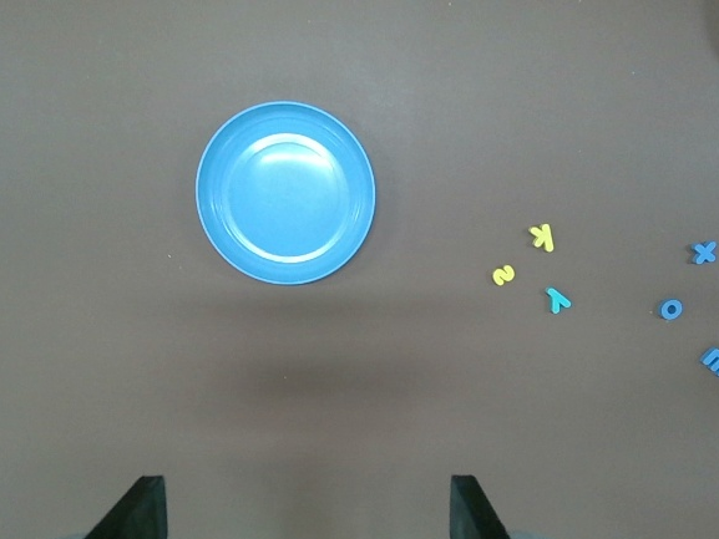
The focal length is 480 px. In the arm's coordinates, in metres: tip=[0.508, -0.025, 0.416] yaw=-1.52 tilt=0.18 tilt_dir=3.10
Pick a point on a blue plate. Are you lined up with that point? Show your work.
Blue plate: pixel (284, 186)
Where the gripper would land: (336, 266)
Error right in the image ~ -0.058 m
Error up in the image ~ 0.090 m
Image right, in the arm's axes = (cos(yaw), sin(yaw)) = (cos(-1.52), sin(-1.52)) = (0.051, -0.999)
Image up, in the arm's axes = (-sin(yaw), cos(yaw)) = (0.999, 0.051)
Move = error right * image right + error up * image up = -0.058 * (0.051, -0.999) + 0.090 * (0.999, 0.051) = (0.087, 0.063) m
New position = tip + move = (0.508, -0.025) + (0.087, 0.063) = (0.595, 0.038) m
Length of the move = sqrt(0.087**2 + 0.063**2) = 0.107 m
Lined up (within 0.02 m)? 0.107 >= 0.02, so no
